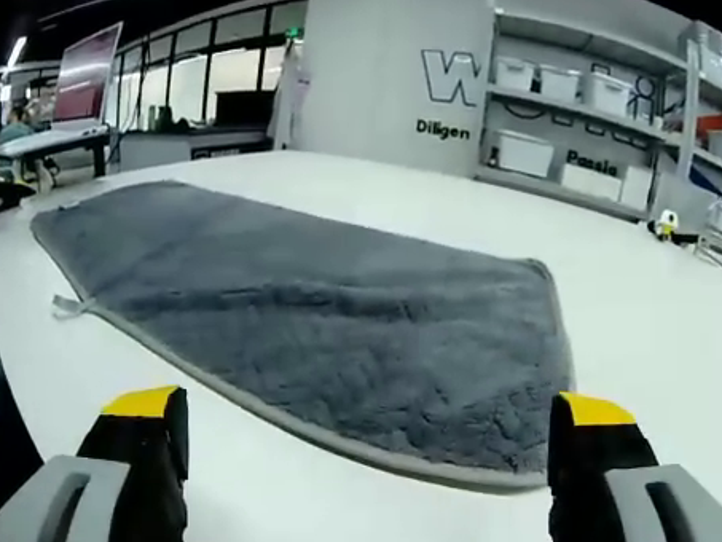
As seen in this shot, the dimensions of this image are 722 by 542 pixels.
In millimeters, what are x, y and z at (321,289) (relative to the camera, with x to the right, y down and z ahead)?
(-34, 16, 286)

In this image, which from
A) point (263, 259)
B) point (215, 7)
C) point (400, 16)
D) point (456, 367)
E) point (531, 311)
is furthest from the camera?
point (215, 7)

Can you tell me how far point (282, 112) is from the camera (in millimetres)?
2547

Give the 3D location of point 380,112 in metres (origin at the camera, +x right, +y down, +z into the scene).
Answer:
(0.166, -1.360, 2.677)

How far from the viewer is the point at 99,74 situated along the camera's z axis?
1.576 ft

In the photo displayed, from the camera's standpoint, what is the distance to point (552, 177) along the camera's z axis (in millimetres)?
2319

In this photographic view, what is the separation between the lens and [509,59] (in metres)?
1.774

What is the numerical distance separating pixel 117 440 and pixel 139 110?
6.638 metres

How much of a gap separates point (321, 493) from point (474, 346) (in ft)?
0.500

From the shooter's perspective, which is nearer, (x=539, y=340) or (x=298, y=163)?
(x=539, y=340)

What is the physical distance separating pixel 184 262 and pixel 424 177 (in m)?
0.805

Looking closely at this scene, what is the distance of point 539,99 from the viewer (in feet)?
5.633

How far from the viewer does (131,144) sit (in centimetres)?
233.2

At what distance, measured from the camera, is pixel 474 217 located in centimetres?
60.3

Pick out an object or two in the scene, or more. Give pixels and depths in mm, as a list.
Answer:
- towel (311,308): 262 mm
- table (359,530): 114 mm

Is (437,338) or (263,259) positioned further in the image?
(263,259)

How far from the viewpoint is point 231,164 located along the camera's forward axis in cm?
89.6

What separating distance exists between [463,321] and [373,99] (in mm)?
2805
